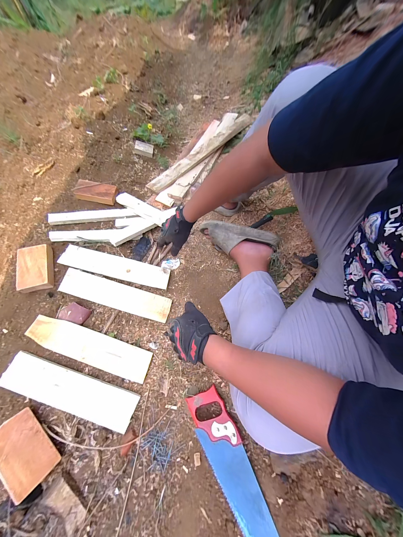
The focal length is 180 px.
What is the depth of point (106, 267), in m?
0.680
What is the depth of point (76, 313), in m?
0.597
